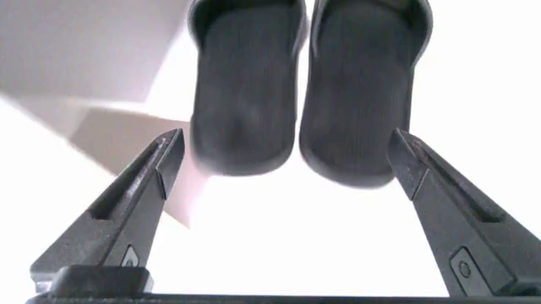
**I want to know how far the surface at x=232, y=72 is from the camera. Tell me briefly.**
Maybe 21.8 cm.

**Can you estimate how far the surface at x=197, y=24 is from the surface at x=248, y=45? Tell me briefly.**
Around 4.6 cm.

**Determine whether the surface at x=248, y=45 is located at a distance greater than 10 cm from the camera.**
Yes.

